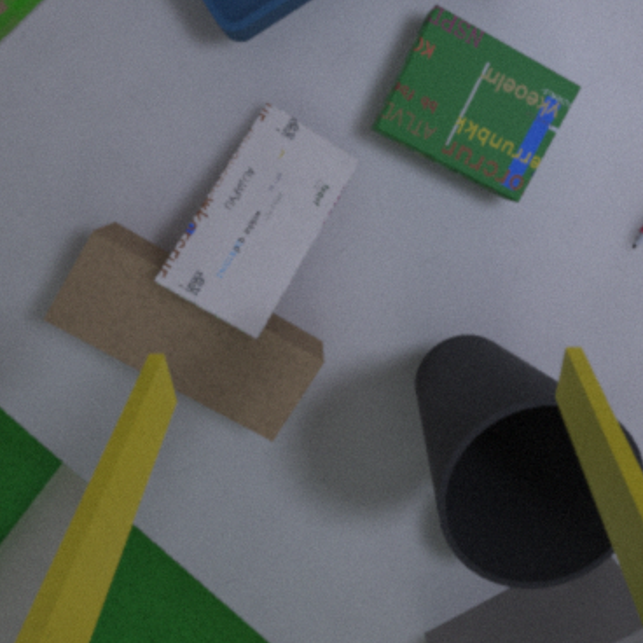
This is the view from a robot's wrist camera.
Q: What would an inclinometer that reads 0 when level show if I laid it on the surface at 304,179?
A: 20 degrees
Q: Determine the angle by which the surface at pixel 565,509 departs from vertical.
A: 6 degrees
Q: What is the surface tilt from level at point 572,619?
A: 90 degrees
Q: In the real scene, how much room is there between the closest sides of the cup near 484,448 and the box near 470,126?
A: 7.5 cm
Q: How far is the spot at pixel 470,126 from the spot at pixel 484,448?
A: 17.0 cm
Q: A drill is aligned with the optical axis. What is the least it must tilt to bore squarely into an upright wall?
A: 73 degrees
